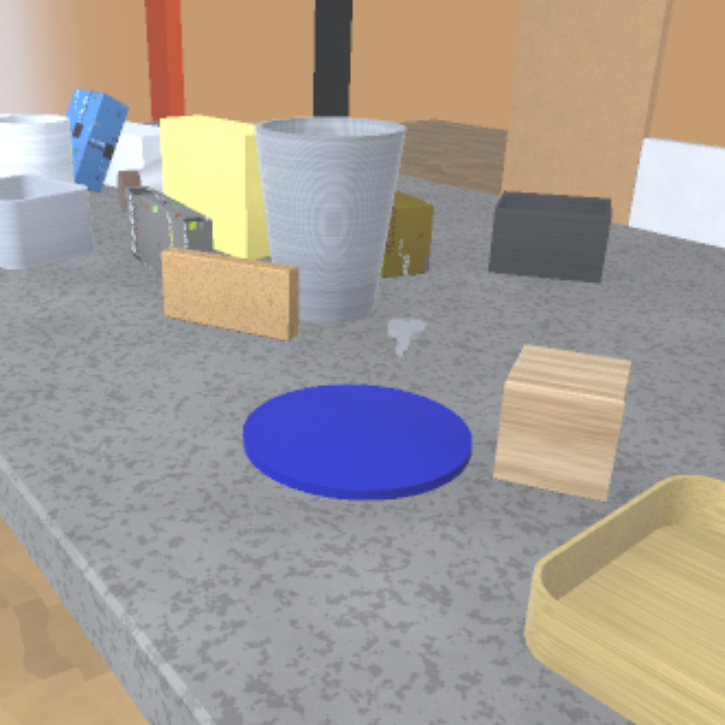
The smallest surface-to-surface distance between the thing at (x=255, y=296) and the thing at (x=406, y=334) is 0.045 m.
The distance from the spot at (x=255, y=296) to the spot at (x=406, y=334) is 0.076 m.
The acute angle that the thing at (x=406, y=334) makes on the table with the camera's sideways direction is 82°.
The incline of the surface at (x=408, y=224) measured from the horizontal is 90°.
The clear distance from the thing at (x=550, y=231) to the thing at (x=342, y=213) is 0.091 m.
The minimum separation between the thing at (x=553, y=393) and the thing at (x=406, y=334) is 0.084 m.
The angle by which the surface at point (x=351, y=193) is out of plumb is 7°.
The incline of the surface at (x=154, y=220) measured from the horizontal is 89°.
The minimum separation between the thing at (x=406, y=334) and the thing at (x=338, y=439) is 0.044 m.
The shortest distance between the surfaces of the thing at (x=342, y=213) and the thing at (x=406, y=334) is 0.017 m.
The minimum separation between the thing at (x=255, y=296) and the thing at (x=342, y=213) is 0.016 m.
